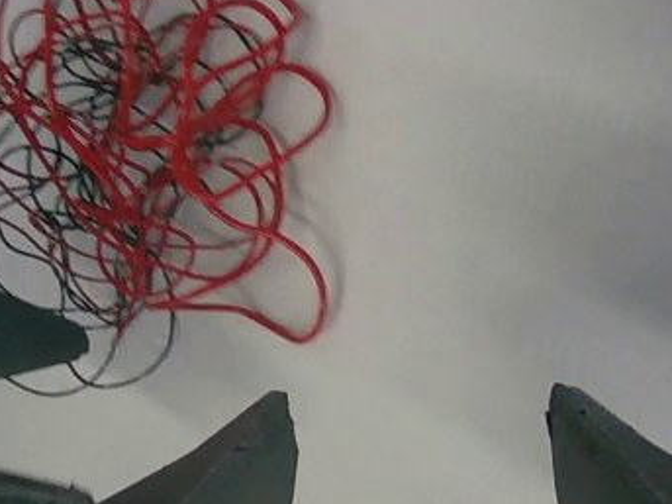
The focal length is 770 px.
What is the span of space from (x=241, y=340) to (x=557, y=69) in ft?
0.495

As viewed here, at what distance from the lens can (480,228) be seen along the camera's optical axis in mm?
216

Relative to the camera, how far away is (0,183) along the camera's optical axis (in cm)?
36.4

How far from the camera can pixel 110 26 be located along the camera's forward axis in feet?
0.962

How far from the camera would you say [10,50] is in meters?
0.360

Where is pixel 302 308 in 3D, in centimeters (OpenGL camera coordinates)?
(-1.1, -2.0, -26.4)

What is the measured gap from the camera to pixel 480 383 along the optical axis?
22.1 centimetres

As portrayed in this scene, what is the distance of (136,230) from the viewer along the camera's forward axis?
0.996 ft

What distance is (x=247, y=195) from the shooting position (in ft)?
0.900

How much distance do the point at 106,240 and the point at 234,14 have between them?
0.108 meters

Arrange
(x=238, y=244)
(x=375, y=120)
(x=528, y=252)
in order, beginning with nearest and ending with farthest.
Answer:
1. (x=528, y=252)
2. (x=375, y=120)
3. (x=238, y=244)

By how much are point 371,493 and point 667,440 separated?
105mm

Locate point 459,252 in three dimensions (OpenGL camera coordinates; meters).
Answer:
(0.036, 0.000, -0.221)

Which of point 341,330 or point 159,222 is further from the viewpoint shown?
point 159,222

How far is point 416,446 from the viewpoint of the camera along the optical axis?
0.239 m

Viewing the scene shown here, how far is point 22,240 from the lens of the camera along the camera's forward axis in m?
0.375

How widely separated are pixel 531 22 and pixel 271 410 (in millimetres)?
126

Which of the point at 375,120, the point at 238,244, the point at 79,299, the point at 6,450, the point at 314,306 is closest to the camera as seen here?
the point at 375,120

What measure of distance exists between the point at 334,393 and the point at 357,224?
0.059 meters

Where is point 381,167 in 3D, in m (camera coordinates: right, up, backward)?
(0.014, 0.025, -0.236)

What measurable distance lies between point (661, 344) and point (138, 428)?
0.232m

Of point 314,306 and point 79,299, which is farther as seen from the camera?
point 79,299

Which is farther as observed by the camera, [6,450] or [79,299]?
[6,450]
